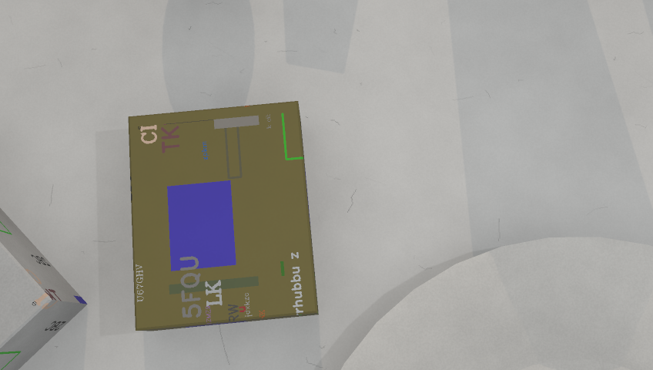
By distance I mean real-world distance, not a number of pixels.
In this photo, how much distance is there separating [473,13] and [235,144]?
0.437 ft

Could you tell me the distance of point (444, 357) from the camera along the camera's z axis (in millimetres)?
275

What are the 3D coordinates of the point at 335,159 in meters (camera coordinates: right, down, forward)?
(0.004, -0.011, 0.305)

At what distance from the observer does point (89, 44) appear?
31.7 centimetres

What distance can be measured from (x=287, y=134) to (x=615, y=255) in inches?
5.72

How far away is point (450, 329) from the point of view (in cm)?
27.6

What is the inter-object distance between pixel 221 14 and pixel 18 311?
6.31 inches

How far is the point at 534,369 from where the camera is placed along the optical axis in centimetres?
28.0

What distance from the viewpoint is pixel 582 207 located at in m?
0.299

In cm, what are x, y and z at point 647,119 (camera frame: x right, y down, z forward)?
(14.8, -3.0, 30.8)

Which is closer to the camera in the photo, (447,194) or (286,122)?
(286,122)

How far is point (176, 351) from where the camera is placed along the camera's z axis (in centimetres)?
28.7

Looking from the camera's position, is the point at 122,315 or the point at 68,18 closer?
the point at 122,315

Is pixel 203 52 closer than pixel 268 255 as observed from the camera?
No

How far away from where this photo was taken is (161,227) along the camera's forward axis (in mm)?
269

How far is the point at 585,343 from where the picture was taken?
28.1 centimetres

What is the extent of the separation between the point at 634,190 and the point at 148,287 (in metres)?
0.216
